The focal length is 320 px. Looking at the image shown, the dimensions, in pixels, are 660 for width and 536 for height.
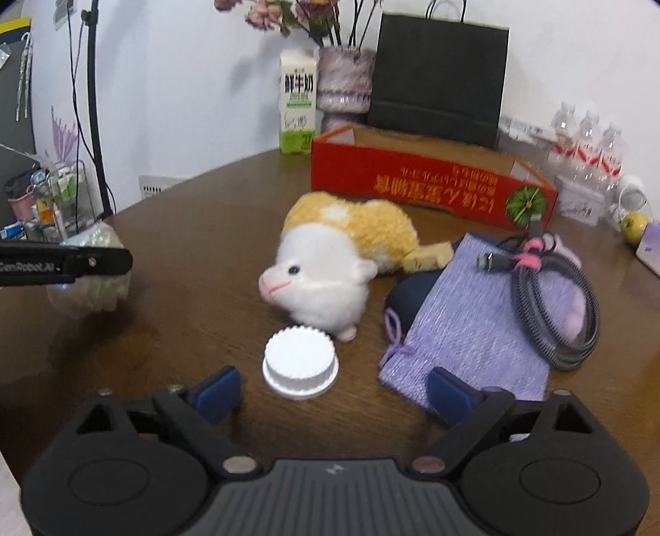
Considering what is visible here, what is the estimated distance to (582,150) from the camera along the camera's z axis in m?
0.48

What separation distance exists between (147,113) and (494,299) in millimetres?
1290

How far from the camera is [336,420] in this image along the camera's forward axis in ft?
0.48

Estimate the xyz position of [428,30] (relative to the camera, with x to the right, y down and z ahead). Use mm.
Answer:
(184, -465, 474)

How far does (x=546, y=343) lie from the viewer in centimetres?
16.8

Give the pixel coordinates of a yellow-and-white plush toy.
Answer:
[335,260]

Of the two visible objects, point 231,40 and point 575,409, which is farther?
point 231,40

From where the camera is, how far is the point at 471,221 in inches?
15.18

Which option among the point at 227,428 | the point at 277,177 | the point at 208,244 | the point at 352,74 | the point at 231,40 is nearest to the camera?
the point at 227,428

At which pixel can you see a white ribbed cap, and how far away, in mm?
(301, 361), 159 mm

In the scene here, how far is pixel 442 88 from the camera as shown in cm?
51.9

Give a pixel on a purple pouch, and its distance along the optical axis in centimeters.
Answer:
[473, 329], 17.1 centimeters

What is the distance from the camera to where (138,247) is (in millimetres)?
293

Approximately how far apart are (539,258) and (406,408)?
0.14 m

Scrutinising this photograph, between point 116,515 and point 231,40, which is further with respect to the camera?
point 231,40

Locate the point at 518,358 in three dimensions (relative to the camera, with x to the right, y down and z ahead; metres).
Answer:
(0.111, 0.051, 0.160)

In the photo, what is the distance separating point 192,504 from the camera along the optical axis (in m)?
0.04

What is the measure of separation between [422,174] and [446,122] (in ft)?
0.85

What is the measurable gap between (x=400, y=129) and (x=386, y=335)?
1.697ft

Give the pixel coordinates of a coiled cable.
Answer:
(564, 294)

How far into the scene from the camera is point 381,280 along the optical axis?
24.9 centimetres
